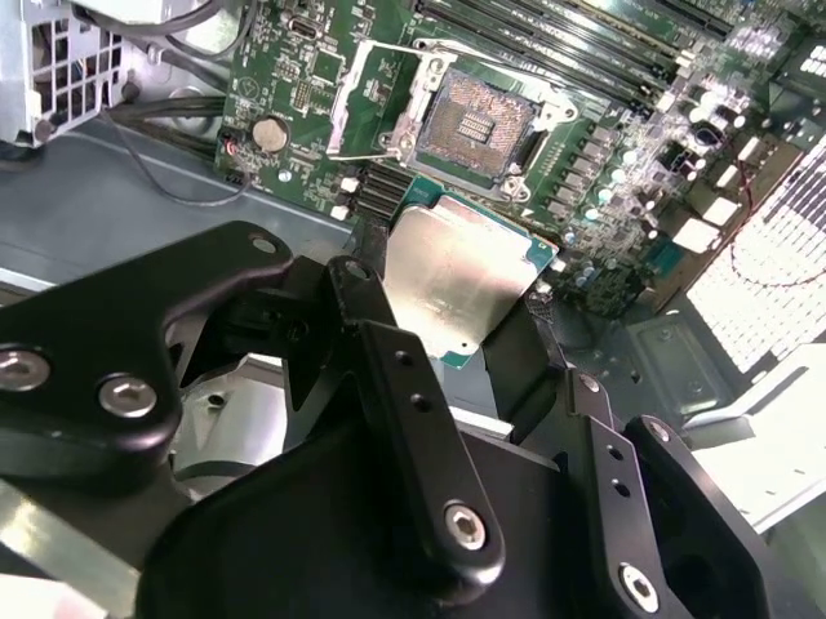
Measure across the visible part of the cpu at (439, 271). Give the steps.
True size ≈ 4.1 cm
Edge pixels: (387, 243), (509, 309)
Size in the image = √((509 - 387)² + (309 - 243)²) = 139 px
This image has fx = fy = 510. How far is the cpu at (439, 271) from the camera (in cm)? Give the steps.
Depth = focal length × true size / size in the image = 510 × 4.1 / 139 = 15.0 cm
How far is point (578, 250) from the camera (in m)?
0.352
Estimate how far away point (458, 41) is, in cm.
27.6
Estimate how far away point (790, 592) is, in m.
0.085
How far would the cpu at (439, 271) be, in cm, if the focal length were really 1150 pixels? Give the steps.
Depth = focal length × true size / size in the image = 1150 × 4.1 / 139 = 33.9 cm
